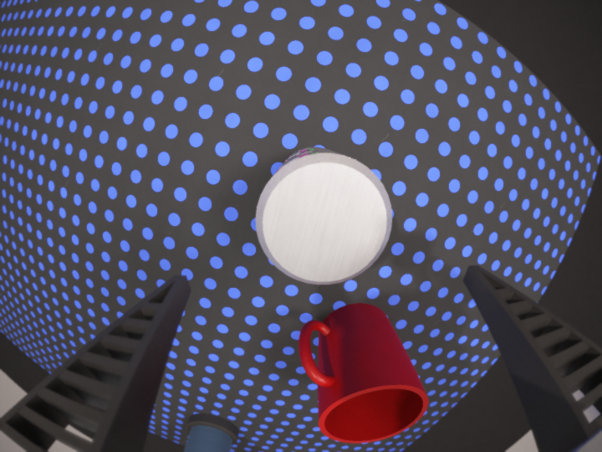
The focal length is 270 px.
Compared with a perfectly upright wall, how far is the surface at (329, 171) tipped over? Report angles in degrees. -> 90
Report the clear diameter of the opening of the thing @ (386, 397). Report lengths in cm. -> 8.3
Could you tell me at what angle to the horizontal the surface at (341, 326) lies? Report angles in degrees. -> 86
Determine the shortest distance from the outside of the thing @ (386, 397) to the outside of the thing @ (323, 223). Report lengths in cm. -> 8.5
